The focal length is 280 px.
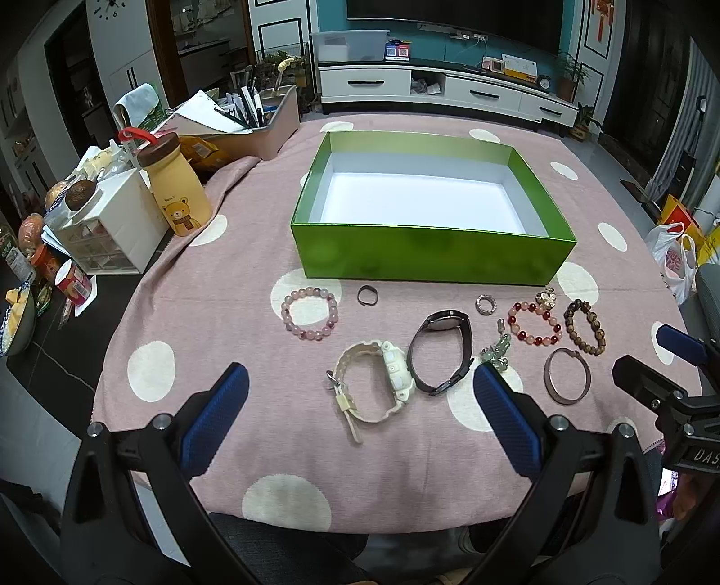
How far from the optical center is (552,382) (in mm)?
202

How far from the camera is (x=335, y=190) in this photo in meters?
0.366

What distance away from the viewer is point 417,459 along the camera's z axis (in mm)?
177

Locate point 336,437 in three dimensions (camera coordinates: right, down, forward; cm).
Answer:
(-1.8, 11.7, 19.0)

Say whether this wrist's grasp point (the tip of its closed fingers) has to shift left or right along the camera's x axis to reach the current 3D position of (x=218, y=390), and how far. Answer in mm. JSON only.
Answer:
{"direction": "left", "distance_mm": 51}

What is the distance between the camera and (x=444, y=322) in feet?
0.775

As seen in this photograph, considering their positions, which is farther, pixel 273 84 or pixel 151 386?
pixel 273 84

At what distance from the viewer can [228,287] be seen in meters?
0.277

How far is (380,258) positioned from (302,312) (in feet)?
0.291

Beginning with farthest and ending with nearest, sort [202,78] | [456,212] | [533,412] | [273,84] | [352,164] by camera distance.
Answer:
[202,78] > [273,84] > [352,164] > [456,212] > [533,412]

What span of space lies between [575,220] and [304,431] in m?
0.471

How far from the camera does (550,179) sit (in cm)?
40.4

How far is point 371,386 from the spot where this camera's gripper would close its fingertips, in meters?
0.097

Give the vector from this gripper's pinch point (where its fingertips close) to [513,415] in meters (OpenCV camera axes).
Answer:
(0.051, 0.008, -0.056)

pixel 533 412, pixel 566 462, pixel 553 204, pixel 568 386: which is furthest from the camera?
pixel 553 204

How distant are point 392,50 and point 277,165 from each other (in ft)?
5.383

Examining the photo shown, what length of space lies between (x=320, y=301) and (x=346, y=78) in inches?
69.79

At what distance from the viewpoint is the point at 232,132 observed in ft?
1.199

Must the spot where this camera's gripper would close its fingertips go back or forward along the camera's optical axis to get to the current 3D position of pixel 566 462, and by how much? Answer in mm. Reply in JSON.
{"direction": "back", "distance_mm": 85}

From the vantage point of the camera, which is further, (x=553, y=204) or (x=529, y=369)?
(x=553, y=204)

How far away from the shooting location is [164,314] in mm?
256

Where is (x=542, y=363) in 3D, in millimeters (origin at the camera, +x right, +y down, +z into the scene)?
(173, 74, 214)

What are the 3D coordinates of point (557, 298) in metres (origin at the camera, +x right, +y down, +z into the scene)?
(0.224, 0.015, 0.256)

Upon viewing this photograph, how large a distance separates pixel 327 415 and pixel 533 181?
1.138 ft

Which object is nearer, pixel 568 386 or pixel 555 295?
pixel 568 386

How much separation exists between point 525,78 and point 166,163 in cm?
243.2

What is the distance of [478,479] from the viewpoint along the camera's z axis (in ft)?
0.530
